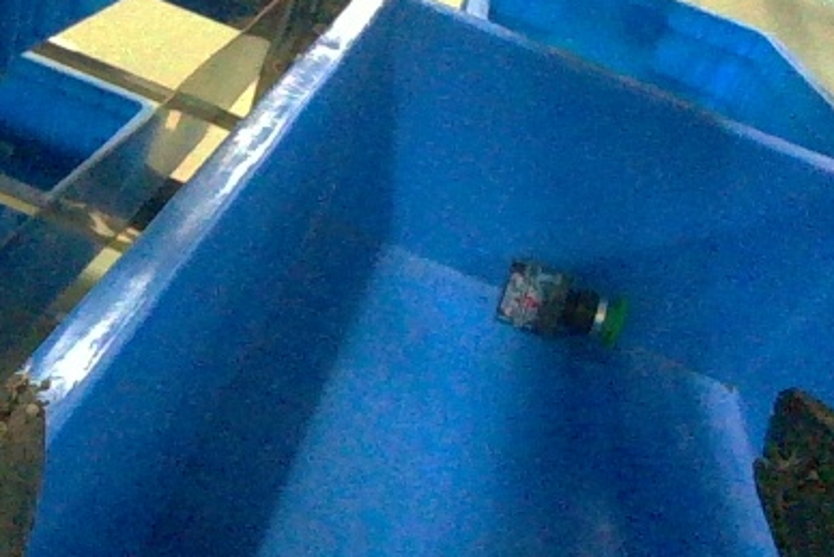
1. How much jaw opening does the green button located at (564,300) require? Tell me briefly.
Roughly 4.0 centimetres.
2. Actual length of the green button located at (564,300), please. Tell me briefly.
Estimated 8.0 centimetres.
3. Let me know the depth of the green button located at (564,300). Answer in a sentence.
It's 56.9 centimetres away.
